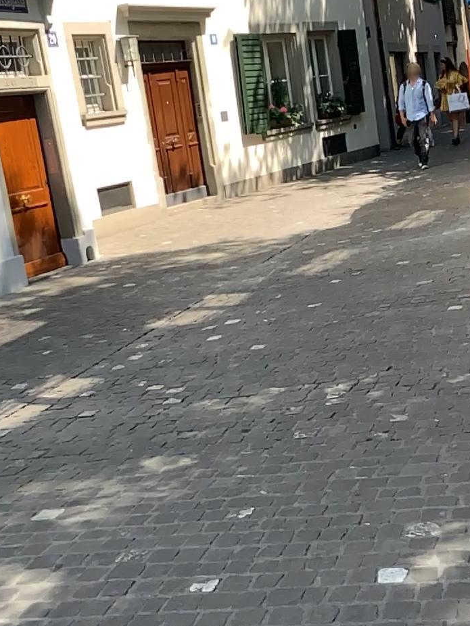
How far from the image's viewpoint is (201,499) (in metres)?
4.05

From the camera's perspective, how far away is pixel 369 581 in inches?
122

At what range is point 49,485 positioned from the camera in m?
4.56

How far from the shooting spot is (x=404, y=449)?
13.7ft

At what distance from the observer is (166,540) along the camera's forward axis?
372 cm
